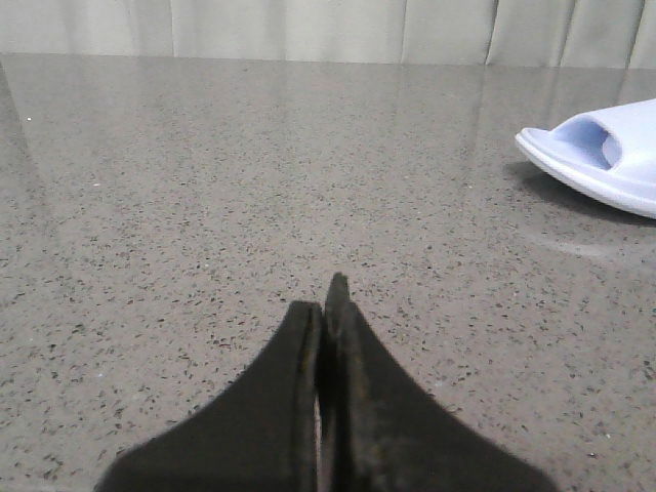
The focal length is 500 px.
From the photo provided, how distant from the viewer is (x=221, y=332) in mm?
216

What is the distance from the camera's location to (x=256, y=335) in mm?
214

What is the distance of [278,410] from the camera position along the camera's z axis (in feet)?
0.234

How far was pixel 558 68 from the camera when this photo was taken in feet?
2.299

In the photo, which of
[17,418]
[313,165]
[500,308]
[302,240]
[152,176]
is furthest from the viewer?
[313,165]

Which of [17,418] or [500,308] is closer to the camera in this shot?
[17,418]

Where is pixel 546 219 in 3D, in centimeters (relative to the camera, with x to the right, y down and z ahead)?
(13.4, -0.2, 31.0)

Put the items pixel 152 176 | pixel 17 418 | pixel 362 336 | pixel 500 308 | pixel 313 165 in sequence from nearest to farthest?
pixel 362 336, pixel 17 418, pixel 500 308, pixel 152 176, pixel 313 165

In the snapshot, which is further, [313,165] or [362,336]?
[313,165]

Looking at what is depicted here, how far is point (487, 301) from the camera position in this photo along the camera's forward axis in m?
0.238

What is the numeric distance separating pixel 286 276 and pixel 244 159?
0.527ft

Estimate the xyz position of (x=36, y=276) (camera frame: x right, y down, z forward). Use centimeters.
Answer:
(-14.4, 2.6, 24.9)

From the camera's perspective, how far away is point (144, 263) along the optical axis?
0.261 meters

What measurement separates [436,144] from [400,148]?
0.034 meters

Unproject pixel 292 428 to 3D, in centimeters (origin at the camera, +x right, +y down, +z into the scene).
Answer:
(-0.5, 2.7, 6.7)

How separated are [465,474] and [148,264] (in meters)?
0.228

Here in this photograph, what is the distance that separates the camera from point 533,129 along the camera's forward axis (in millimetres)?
360

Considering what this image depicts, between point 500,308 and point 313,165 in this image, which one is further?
point 313,165

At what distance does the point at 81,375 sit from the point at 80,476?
45 millimetres

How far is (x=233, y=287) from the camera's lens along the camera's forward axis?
0.244 metres

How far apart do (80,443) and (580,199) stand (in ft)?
1.031

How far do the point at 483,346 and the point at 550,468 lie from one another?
0.056 meters

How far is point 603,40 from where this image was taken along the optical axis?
0.690 metres
